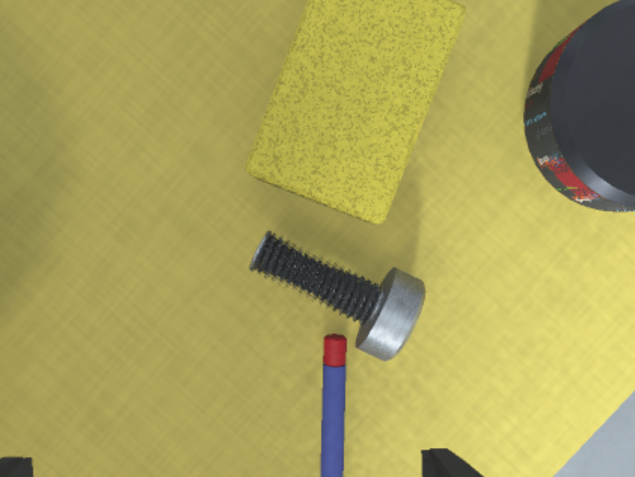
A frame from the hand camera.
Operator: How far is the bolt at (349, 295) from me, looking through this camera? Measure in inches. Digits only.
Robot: 8.1
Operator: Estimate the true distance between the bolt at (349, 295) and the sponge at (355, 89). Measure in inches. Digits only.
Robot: 3.3
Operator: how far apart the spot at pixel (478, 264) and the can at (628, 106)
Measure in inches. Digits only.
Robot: 3.4
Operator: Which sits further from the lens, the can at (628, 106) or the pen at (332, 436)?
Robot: pen
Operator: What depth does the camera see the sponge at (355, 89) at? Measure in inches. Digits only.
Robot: 8.0
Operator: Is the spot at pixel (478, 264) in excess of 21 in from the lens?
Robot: No.
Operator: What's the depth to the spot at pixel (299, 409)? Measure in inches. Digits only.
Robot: 9.3
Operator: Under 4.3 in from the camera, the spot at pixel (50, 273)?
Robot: No.
